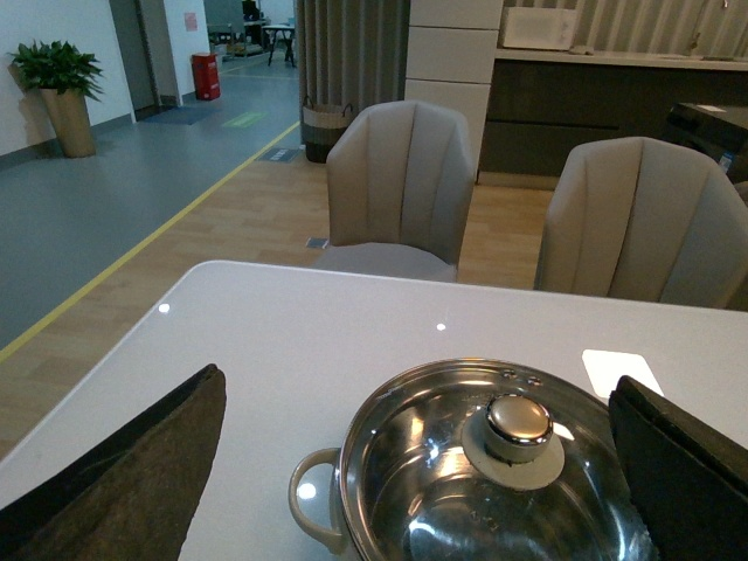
- Give a pixel on a knob, and its distance along the optical axis in mm.
- x=517, y=424, 303 mm
- Locate a pot and estimate the distance from the camera (mm).
- x=386, y=492, 389 mm
